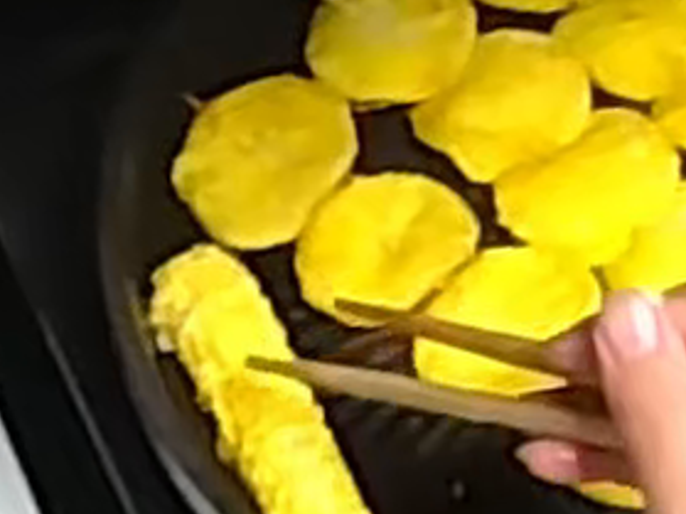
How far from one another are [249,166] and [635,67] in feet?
0.45

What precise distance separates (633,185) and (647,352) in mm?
215

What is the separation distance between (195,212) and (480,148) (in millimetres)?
97

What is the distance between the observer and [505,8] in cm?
66.0

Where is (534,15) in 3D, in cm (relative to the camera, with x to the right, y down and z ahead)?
(6.7, -8.5, 65.8)

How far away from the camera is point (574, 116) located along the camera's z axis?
63.0 cm

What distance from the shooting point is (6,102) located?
2.321ft

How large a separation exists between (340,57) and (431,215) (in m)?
0.07

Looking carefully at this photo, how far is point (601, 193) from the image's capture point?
2.016ft

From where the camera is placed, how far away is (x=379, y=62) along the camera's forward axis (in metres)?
0.65

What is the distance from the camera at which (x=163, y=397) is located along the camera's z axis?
1.899 ft

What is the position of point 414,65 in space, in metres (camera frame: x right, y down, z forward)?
(0.025, -0.066, 0.647)

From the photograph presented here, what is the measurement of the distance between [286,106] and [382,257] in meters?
0.07

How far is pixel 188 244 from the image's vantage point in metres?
0.61

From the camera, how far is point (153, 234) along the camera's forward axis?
1.999 feet

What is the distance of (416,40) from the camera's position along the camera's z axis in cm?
65.1

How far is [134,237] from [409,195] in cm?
9.0

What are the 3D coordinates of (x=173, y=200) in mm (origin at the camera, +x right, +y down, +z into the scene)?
(-55, -18, 618)
